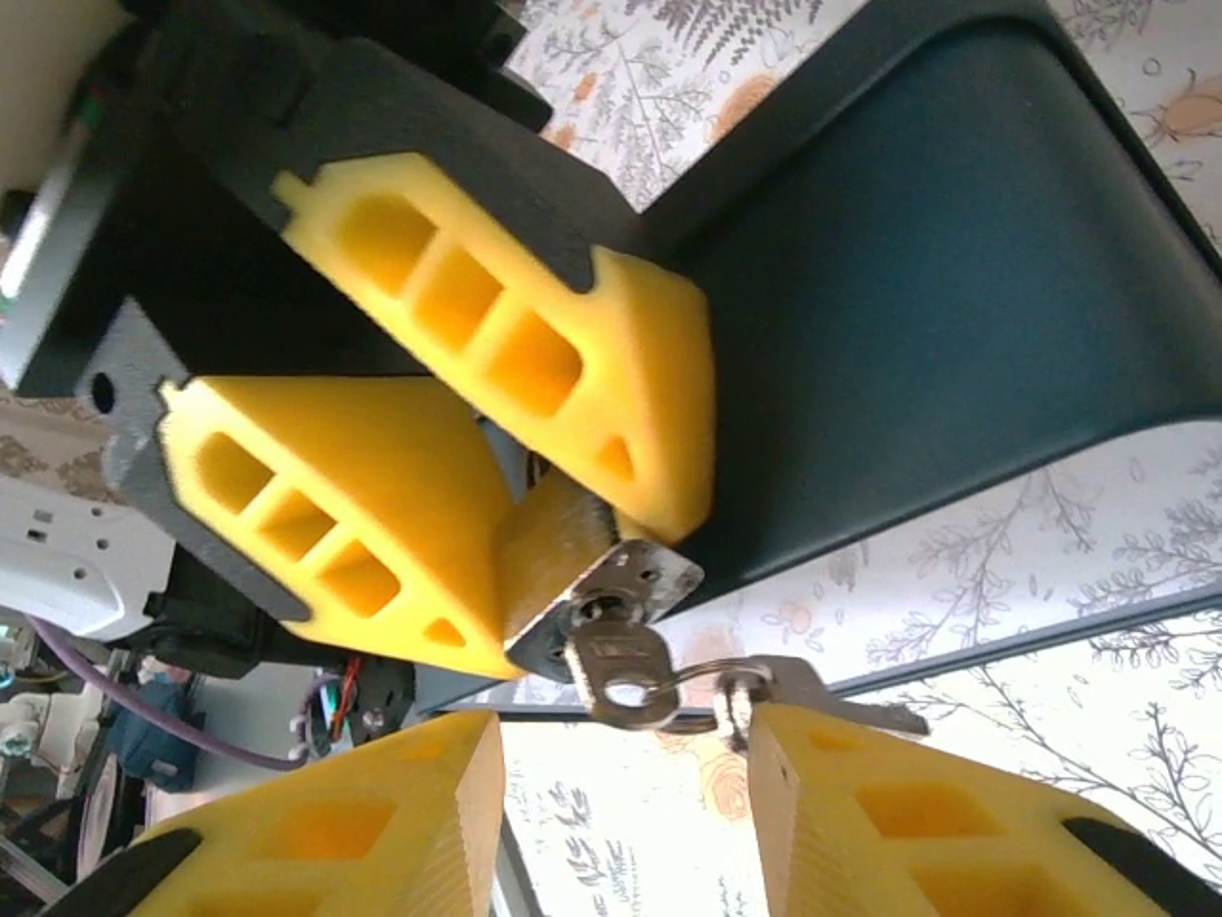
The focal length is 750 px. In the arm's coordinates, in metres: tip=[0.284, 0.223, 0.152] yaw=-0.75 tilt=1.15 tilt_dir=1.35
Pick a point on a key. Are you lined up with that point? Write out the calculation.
Key: at (608, 654)
Where the gripper would land, going straight down: (626, 742)
Error right in the image ≈ 0.000 m
Error up in the image ≈ 0.011 m
Image right, in the arm's axes = (cos(yaw), sin(yaw)) = (cos(-0.75), sin(-0.75)) = (0.732, -0.682)
Image up, in the arm's axes = (-sin(yaw), cos(yaw)) = (0.682, 0.732)
Move = error right * image right + error up * image up = 0.000 * (0.732, -0.682) + 0.011 * (0.682, 0.732) = (0.008, 0.008) m
Goal = tip + move = (0.284, 0.223) + (0.008, 0.008) = (0.292, 0.231) m
Distance to move = sqrt(0.008^2 + 0.008^2) = 0.011 m
Lined up (within 0.02 m)? 0.011 < 0.02, so yes
